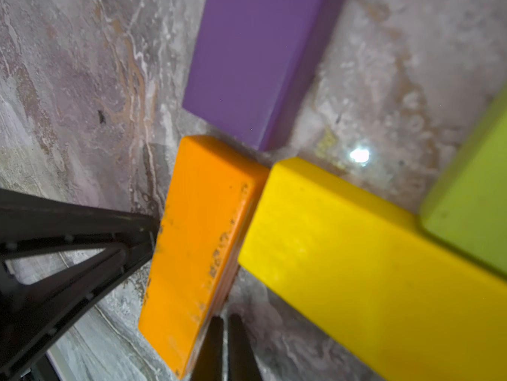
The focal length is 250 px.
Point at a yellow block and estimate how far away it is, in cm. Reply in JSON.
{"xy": [473, 346], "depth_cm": 4.5}
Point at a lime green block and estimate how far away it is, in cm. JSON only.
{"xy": [503, 203], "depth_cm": 3.9}
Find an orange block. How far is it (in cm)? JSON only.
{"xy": [219, 181], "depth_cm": 7.2}
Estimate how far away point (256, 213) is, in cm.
6.6
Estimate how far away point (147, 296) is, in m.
0.101
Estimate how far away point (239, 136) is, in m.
0.064
